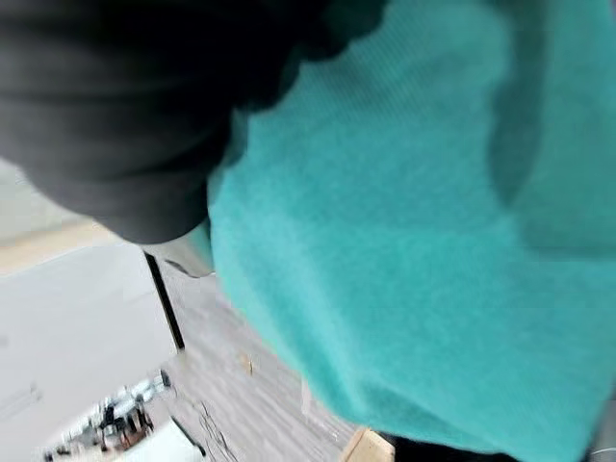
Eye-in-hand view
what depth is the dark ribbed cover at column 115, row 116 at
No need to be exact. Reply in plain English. The z-distance from the camera to the dark ribbed cover at column 115, row 116 is 3in.
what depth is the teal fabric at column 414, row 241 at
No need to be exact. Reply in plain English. The z-distance from the camera to the teal fabric at column 414, row 241 is 3in.
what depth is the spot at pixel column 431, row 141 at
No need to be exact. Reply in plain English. The z-distance from the camera to the spot at pixel column 431, row 141 is 3in.
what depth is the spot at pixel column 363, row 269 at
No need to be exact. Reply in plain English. The z-distance from the camera to the spot at pixel column 363, row 269 is 4in.
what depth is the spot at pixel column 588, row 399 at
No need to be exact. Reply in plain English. The z-distance from the camera to the spot at pixel column 588, row 399 is 3in.
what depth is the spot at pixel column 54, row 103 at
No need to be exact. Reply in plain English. The z-distance from the camera to the spot at pixel column 54, row 103 is 3in.
